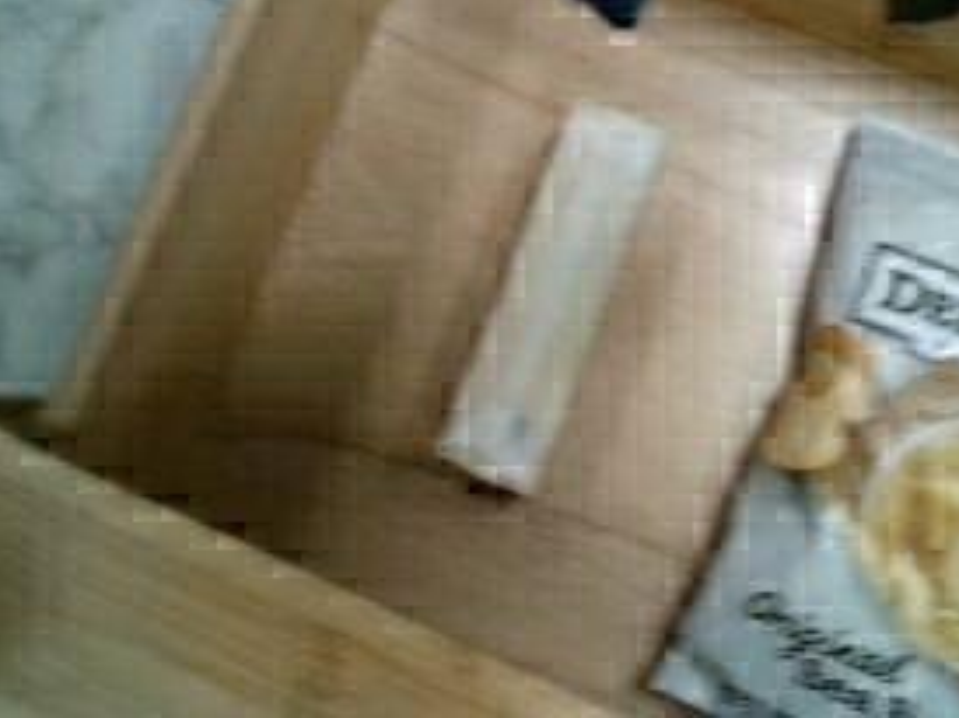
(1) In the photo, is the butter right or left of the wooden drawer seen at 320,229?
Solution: right
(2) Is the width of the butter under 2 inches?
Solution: yep
